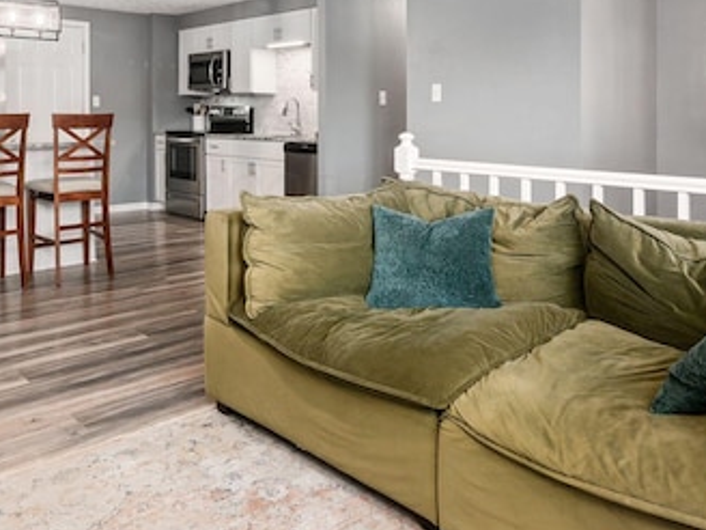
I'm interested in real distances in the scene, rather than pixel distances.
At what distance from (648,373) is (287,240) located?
132cm

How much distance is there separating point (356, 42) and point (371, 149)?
946 mm

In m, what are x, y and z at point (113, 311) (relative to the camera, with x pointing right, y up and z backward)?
(-1.40, -0.26, -4.31)

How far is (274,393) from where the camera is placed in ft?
8.57

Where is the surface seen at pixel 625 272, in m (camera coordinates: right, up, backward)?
(0.85, -0.02, -2.38)

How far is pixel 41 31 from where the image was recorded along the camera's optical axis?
18.2ft

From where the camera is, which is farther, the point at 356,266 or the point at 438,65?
the point at 438,65

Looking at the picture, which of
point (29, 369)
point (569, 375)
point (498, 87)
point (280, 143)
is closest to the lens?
point (569, 375)

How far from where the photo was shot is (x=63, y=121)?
502 centimetres

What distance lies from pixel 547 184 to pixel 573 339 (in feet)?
9.00

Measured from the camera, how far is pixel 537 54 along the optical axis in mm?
4502

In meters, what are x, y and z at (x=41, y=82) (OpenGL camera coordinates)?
(-3.34, 1.96, -7.69)

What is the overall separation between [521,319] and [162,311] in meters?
2.56

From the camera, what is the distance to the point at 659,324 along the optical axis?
7.48 feet

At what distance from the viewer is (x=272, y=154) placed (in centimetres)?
720

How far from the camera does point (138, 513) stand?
2215mm

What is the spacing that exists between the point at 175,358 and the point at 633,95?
3440 millimetres

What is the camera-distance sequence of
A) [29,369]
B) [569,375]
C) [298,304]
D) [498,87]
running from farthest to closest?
1. [498,87]
2. [29,369]
3. [298,304]
4. [569,375]

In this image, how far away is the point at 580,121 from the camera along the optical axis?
439cm

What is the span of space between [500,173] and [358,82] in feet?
9.62

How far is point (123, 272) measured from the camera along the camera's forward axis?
5.33 m

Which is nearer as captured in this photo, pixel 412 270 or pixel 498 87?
pixel 412 270

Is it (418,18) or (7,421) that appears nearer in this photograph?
(7,421)
